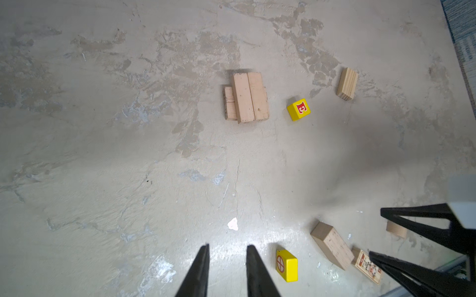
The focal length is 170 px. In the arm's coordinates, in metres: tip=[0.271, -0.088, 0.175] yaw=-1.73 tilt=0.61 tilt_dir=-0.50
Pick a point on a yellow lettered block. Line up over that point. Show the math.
Yellow lettered block: at (286, 261)
Going straight down, the gripper lands at: (201, 191)
Error right in the image ~ 0.121 m
Error up in the image ~ -0.094 m
Image right, in the arm's axes = (cos(yaw), sin(yaw)) = (cos(-1.73), sin(-1.73)) = (-0.159, -0.987)
Image up, in the arm's axes = (-sin(yaw), cos(yaw)) = (0.987, -0.159)
Move = error right * image right + error up * image up = 0.121 * (-0.159, -0.987) + (-0.094) * (0.987, -0.159) = (-0.112, -0.104) m
Goal = tip + move = (0.271, -0.088) + (-0.112, -0.104) = (0.159, -0.192) m
Length of the move = sqrt((-0.112)**2 + (-0.104)**2) = 0.153 m
Lined up to begin with (within 0.02 m)? 0.153 >= 0.02, so no
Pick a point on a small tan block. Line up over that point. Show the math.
Small tan block: at (394, 230)
Going straight down, the gripper lands at: (201, 191)
Error right in the image ~ 0.373 m
Error up in the image ~ -0.085 m
Image right, in the arm's axes = (cos(yaw), sin(yaw)) = (cos(-1.73), sin(-1.73)) = (-0.159, -0.987)
Image up, in the arm's axes = (-sin(yaw), cos(yaw)) = (0.987, -0.159)
Move = error right * image right + error up * image up = 0.373 * (-0.159, -0.987) + (-0.085) * (0.987, -0.159) = (-0.143, -0.355) m
Goal = tip + move = (0.271, -0.088) + (-0.143, -0.355) = (0.128, -0.443) m
Length of the move = sqrt((-0.143)**2 + (-0.355)**2) = 0.383 m
Lined up to begin with (within 0.02 m)? 0.383 >= 0.02, so no
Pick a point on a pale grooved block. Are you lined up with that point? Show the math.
Pale grooved block: at (347, 83)
Going straight down, the gripper lands at: (201, 191)
Error right in the image ~ 0.295 m
Error up in the image ~ 0.191 m
Image right, in the arm's axes = (cos(yaw), sin(yaw)) = (cos(-1.73), sin(-1.73)) = (-0.159, -0.987)
Image up, in the arm's axes = (-sin(yaw), cos(yaw)) = (0.987, -0.159)
Move = error right * image right + error up * image up = 0.295 * (-0.159, -0.987) + 0.191 * (0.987, -0.159) = (0.142, -0.322) m
Goal = tip + move = (0.271, -0.088) + (0.142, -0.322) = (0.413, -0.410) m
Length of the move = sqrt(0.142**2 + (-0.322)**2) = 0.352 m
Lined up (within 0.02 m)? 0.352 >= 0.02, so no
